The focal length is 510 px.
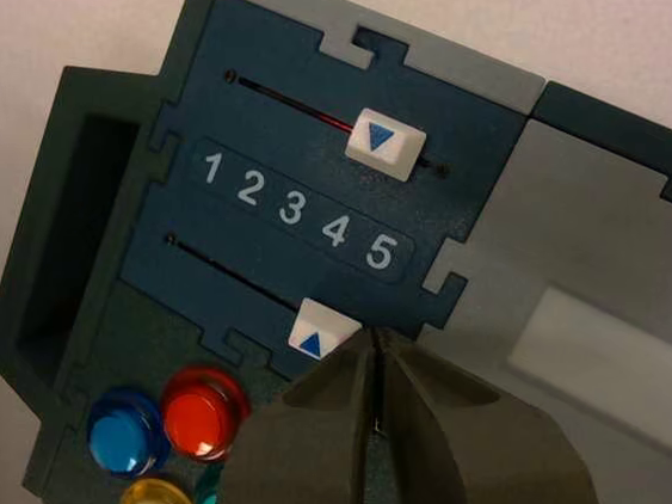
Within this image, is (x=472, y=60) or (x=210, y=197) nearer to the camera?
(x=472, y=60)

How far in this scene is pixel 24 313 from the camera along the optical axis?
0.193 metres

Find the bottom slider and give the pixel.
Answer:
(325, 327)

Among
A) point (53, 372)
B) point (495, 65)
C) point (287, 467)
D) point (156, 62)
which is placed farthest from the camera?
point (156, 62)

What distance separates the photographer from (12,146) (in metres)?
0.300

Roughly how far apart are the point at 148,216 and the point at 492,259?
11.1 centimetres

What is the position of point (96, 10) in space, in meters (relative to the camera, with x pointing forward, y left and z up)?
(0.273, 0.128, 0.130)

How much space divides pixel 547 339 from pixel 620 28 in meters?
0.141

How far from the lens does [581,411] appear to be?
137 millimetres

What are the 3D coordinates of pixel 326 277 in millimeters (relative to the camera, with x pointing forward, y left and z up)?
(154, 3, -8)

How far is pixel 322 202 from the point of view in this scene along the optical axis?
0.152m

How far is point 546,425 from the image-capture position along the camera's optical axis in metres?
0.080

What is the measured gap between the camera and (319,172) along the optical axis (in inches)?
5.97

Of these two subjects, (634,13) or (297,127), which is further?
(634,13)

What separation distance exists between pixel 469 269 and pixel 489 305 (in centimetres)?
1.2

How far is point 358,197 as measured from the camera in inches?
5.86

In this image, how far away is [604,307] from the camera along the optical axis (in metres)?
0.133

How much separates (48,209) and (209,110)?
0.243 ft
